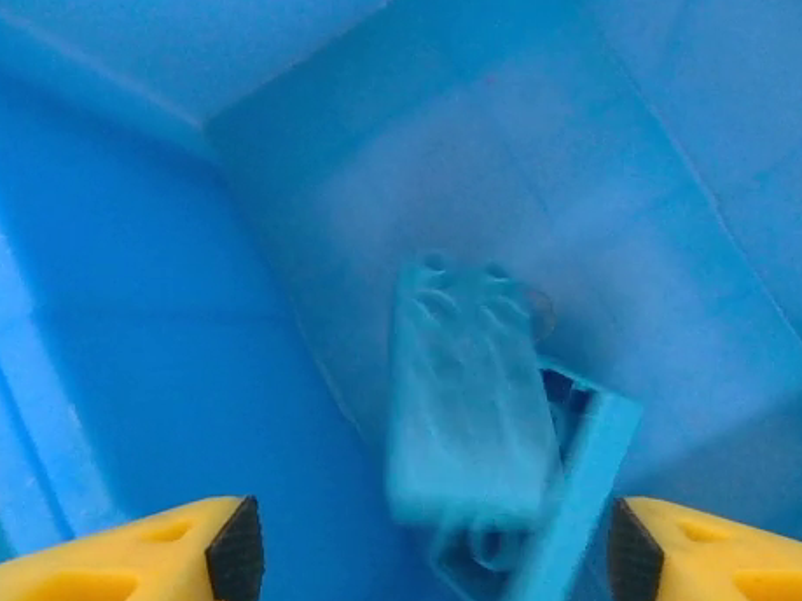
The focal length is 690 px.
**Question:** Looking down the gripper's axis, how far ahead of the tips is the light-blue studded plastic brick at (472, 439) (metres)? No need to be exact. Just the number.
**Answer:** 0.05

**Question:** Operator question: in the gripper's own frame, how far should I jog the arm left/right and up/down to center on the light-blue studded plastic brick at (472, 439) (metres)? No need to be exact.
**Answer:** right by 0.01, down by 0.03

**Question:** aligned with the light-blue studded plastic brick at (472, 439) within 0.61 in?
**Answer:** no

